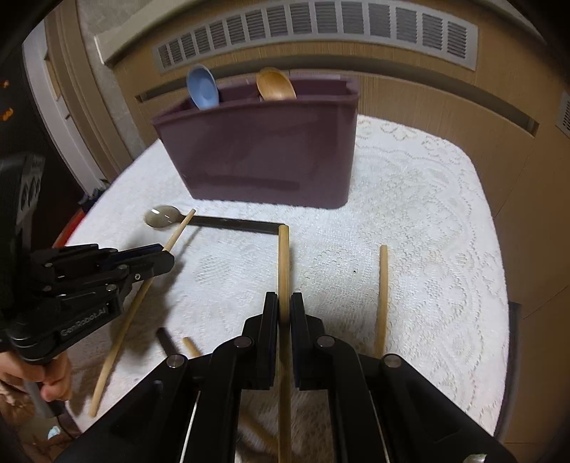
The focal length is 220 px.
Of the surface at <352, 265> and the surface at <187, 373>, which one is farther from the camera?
the surface at <352, 265>
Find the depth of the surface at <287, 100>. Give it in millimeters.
122mm
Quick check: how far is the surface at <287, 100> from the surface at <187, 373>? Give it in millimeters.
155mm
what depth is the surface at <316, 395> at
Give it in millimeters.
111mm
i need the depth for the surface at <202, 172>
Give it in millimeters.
199mm
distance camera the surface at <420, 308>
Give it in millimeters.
133mm
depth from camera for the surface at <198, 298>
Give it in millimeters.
162mm
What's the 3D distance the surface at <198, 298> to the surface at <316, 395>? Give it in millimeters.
114mm
